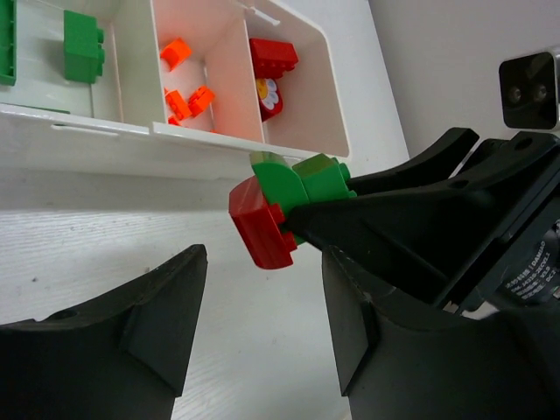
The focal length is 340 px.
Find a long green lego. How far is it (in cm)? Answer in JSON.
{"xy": [84, 54], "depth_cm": 22.1}
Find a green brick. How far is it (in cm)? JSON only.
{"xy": [324, 177], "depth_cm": 16.5}
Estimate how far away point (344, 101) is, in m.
0.534
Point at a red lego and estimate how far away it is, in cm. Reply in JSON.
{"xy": [257, 219], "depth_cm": 16.1}
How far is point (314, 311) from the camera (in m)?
0.379
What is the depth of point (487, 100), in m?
0.613
